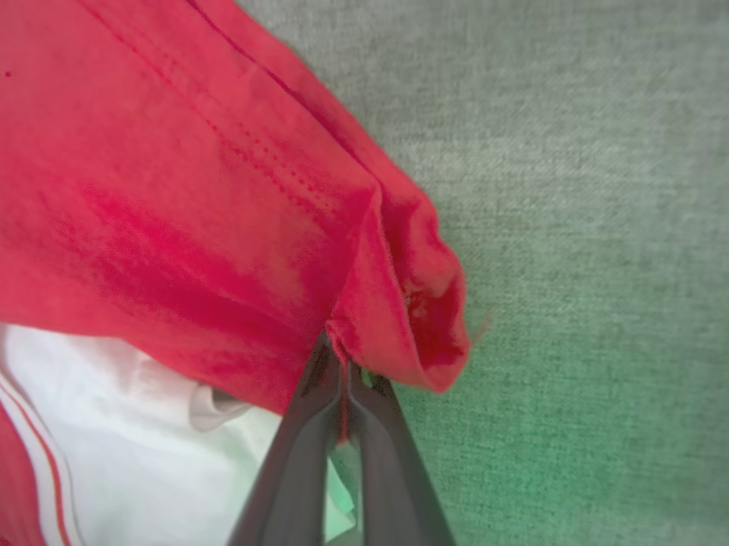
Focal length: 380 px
Query: The spot at pixel (594,481) — depth?
Result: Roughly 8.6 centimeters
Query: Could you check if the spot at pixel (690,104) is closer to the camera than 16 centimeters?
Result: Yes
Query: is the spot at pixel (534,39) closer than 12 centimeters to the camera
Result: Yes
Query: If you stretched a string from the spot at pixel (586,525) straight to the spot at pixel (646,273), how long would it be?
Result: Roughly 5.9 centimeters
